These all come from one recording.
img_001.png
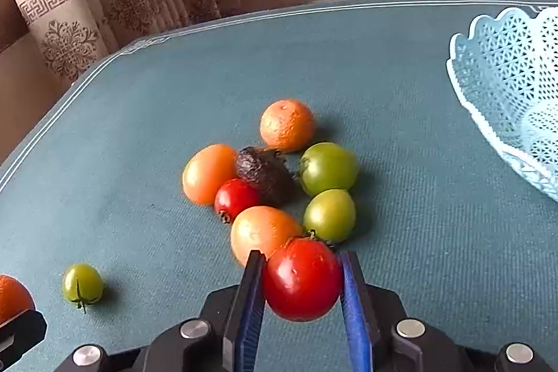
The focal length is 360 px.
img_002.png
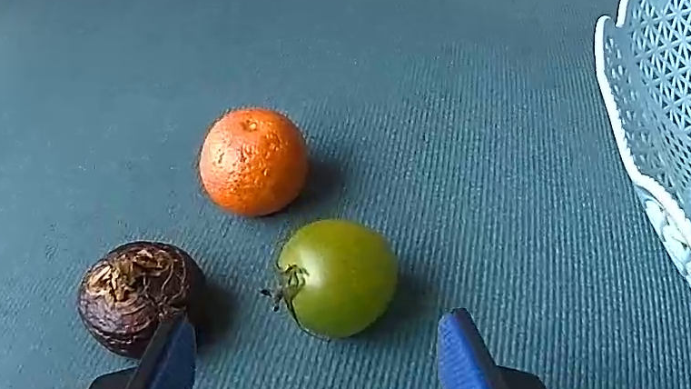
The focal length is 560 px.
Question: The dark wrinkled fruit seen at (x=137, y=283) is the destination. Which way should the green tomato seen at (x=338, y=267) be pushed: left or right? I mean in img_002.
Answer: left

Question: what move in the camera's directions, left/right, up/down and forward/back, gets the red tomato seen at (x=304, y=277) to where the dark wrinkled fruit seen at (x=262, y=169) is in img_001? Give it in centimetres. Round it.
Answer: 2 to the left, 3 up and 11 forward

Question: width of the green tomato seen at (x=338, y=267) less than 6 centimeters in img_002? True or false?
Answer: true

